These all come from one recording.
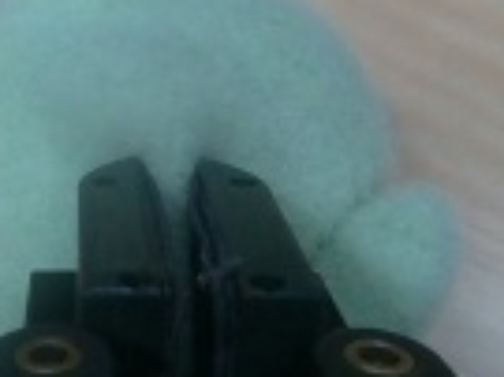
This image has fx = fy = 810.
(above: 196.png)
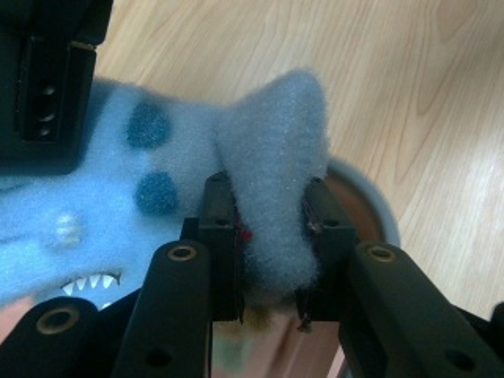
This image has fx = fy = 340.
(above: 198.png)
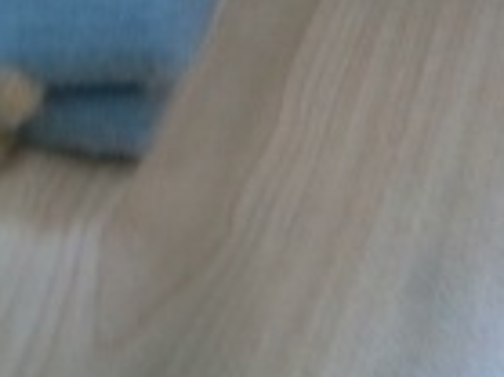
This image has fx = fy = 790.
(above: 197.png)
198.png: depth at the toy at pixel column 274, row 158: 8.4 cm.
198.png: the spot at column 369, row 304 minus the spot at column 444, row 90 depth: -16.6 cm.
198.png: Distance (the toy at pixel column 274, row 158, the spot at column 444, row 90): 19.5 cm.
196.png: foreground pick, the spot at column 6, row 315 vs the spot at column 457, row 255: The spot at column 6, row 315.
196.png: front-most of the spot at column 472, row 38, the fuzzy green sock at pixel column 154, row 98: The fuzzy green sock at pixel column 154, row 98.
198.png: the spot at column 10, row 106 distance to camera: 8.3 cm.
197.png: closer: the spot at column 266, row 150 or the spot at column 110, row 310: The spot at column 110, row 310.
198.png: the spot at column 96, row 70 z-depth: 29.7 cm.
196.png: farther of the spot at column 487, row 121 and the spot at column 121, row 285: The spot at column 487, row 121.
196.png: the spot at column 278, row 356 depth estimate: 7.7 cm.
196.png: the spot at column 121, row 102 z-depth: 12.8 cm.
